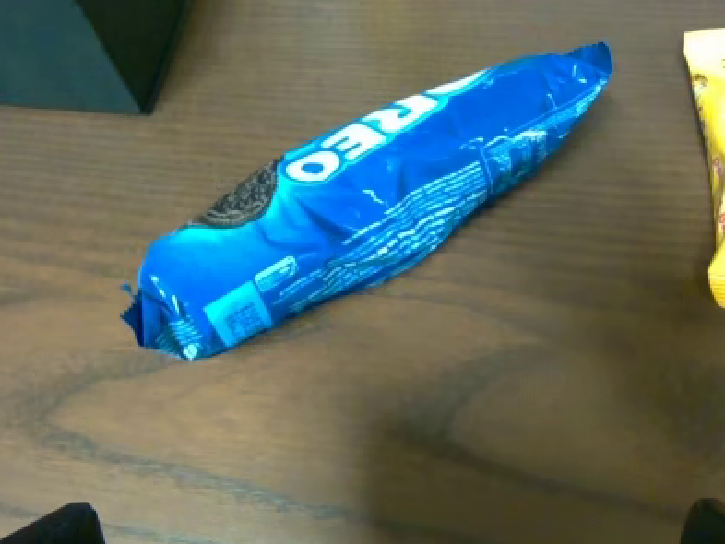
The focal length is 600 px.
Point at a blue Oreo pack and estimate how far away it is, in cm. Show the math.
Pixel: (334, 220)
Endpoints: (128, 320), (608, 80)
Span in the image = √((608 - 128)² + (320 - 80)²) = 537 px
True span ≈ 17.5 cm
Depth = focal length × true span / span in the image = 600 × 17.5 / 537 = 19.6 cm
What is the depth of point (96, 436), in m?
0.20
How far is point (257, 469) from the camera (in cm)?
19.7
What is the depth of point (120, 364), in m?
0.21
